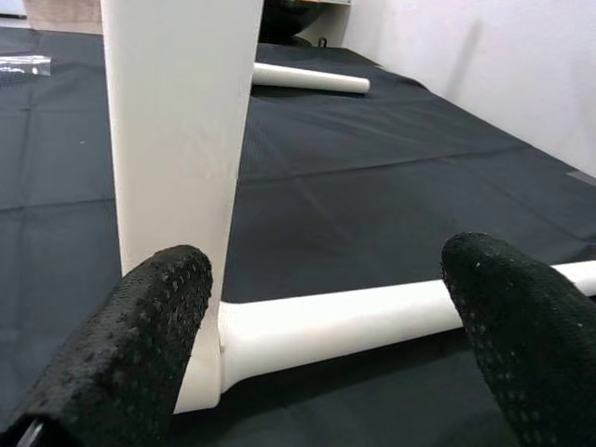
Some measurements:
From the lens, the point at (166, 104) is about eleven centimetres away.
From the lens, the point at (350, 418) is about nineteen centimetres away.
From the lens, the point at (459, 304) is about nine centimetres away.
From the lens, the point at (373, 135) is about fifty-three centimetres away.
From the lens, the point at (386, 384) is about twenty centimetres away.
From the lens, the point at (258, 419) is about eighteen centimetres away.
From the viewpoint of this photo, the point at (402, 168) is forty-six centimetres away.
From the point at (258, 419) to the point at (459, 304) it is thirteen centimetres.
